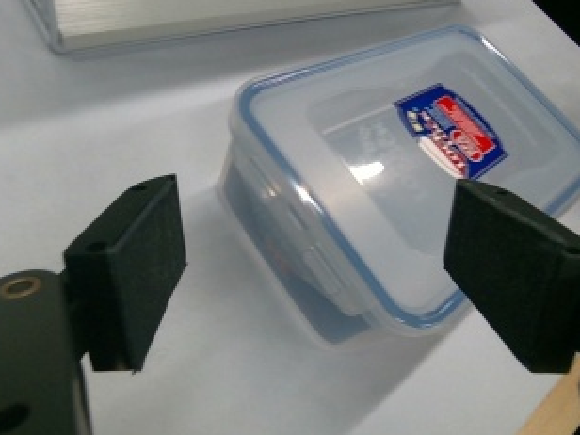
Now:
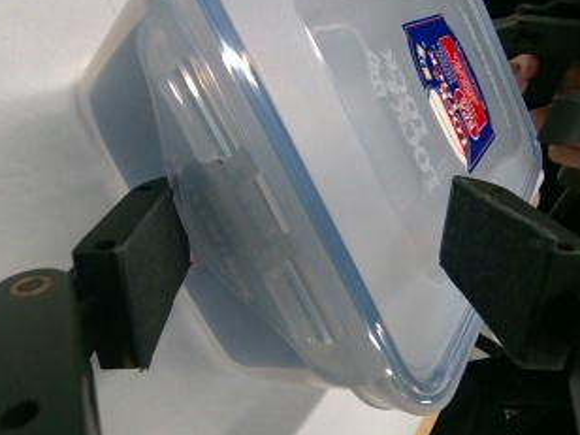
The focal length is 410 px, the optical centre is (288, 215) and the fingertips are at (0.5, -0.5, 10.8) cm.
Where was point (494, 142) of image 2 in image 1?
[507, 159]
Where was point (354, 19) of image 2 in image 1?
[353, 115]
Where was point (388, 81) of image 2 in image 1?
[378, 141]
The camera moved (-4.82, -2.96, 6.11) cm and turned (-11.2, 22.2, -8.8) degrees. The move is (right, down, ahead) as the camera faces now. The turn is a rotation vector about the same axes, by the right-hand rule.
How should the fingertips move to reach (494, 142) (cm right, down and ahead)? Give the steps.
Match in image 1: (507, 159)
Lens distortion: small
Corrected for the turn = (507, 159) rotated by (11.2, -22.2, 8.8) degrees = (346, 106)
Disparity in x = 346 - 494 = -148 px
Pixels from centre = 346 - 288 = 58 px
Depth = (focal length × move right - pixels from centre × move ahead) / disparity = (410 × (-4.82) - 58 × 6.11) / (-148) = (-1976.2 - 354.38) / (-148) = -2330.58 / (-148) = 15.7 cm
Right of the camera = (x - centre x) × depth / focal length = (494 - 288) × 15.7 / 410 = 7.9 cm
Down from the camera = (y - centre y) × depth / focal length = (142 - 215) × 15.7 / 410 = -2.8 cm
Offset = (right, down, depth) - fingertips = (7.9, -2.8, 15.7) - (0.5, -0.5, 10.8) = (7.4, -2.3, 4.9) cm
Would the fingertips close on that exact spot? no
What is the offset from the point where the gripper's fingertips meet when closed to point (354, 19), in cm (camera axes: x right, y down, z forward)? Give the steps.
Match in image 1: (353, 115)
Lens distortion: small
Corrected for the turn = (353, 115) rotated by (11.2, -22.2, 8.8) degrees = (214, 22)
Disparity in x = 214 - 354 = -140 px
Pixels from centre = 214 - 288 = -74 px
Depth = (focal length × move right - pixels from centre × move ahead) / disparity = (410 × (-4.82) - (-74) × 6.11) / (-140) = (-1976.2 - (-452.14)) / (-140) = -1524.06 / (-140) = 10.9 cm
Right of the camera = (x - centre x) × depth / focal length = (354 - 288) × 10.9 / 410 = 1.8 cm
Down from the camera = (y - centre y) × depth / focal length = (19 - 215) × 10.9 / 410 = -5.2 cm
Offset = (right, down, depth) - fingertips = (1.8, -5.2, 10.9) - (0.5, -0.5, 10.8) = (1.3, -4.7, 0.1) cm
Would the fingertips close on that exact spot? no
